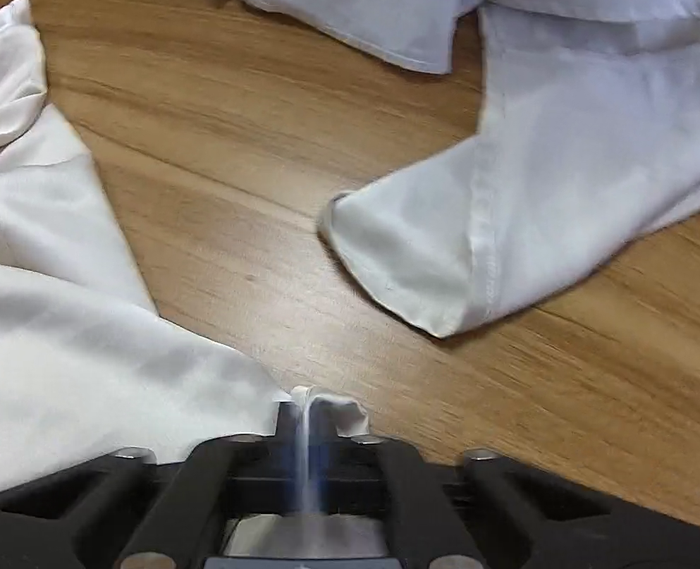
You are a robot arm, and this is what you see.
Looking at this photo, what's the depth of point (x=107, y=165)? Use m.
The camera is 0.26 m from point (x=107, y=165).
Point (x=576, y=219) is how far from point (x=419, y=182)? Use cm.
It comes to 8 cm.
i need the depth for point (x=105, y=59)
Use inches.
Estimated at 12 in.
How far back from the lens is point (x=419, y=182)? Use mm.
240 mm.
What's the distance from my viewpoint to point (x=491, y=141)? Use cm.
About 25 cm from the camera.
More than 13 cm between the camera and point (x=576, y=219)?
Yep
